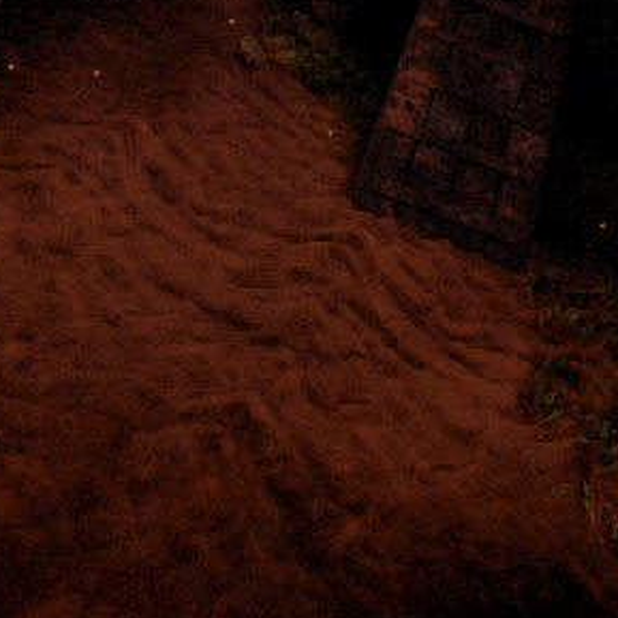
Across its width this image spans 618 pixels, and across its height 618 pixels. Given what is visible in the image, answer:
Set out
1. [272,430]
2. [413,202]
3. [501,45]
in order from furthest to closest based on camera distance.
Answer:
[501,45] > [413,202] > [272,430]

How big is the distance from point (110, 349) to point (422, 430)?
4.30ft

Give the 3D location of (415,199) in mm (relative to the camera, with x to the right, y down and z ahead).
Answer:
(637, -632, 3997)

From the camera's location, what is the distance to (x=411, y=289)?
352 cm

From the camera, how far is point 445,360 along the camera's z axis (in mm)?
3206

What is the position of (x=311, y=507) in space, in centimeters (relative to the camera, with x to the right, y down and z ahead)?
(1, 72, 245)

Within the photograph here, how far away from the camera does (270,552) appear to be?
227 centimetres

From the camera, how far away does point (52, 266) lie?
9.66 ft

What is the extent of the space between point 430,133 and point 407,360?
1720mm

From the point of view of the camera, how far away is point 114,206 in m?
3.34

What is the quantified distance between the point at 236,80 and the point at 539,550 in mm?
3489

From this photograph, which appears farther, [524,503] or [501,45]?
[501,45]

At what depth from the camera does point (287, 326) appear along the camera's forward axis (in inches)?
122

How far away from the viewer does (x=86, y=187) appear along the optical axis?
340 centimetres

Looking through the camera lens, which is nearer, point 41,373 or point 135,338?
point 41,373

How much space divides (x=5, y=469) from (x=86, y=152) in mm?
1883

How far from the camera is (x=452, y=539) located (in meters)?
2.51

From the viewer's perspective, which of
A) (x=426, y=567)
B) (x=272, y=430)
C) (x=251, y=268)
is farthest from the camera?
(x=251, y=268)

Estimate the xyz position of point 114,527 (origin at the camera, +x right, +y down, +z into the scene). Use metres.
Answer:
(-0.62, 0.70, 2.21)

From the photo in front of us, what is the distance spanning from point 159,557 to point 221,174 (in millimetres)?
2226

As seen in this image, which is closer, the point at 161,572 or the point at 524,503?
the point at 161,572

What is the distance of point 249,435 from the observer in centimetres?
260

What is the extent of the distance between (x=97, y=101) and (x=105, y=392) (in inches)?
82.1
